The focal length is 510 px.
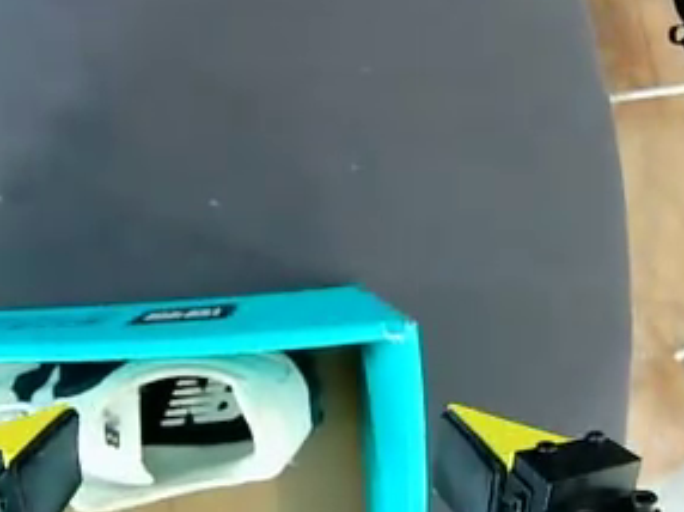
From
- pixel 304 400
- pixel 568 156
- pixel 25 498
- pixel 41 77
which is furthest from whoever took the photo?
pixel 568 156

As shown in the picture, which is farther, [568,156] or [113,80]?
[568,156]

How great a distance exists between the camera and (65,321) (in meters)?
0.260

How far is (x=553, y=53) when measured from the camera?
36.4 centimetres

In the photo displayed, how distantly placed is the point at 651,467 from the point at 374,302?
1.560 meters

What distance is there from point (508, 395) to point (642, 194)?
3.792 feet

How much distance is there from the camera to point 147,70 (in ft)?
1.070

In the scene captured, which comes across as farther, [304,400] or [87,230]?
[87,230]

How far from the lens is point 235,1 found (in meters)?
0.332

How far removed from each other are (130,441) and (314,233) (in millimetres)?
182

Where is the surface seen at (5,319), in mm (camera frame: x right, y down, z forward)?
(-221, 47, 283)

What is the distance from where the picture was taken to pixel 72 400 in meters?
0.235

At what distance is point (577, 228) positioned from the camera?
0.370m

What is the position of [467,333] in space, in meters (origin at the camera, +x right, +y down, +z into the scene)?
(0.093, 0.057, 0.362)

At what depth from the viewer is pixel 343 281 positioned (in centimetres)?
34.9

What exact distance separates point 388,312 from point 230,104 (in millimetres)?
190

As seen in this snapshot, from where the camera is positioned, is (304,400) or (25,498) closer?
(25,498)

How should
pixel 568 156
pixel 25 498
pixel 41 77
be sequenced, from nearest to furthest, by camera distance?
pixel 25 498, pixel 41 77, pixel 568 156

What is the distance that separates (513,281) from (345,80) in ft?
0.625

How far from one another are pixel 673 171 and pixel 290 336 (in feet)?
4.832

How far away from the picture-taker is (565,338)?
0.373 m

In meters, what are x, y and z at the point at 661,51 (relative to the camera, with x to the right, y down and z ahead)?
(1.005, -0.586, 1.232)

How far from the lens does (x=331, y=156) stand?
0.345m
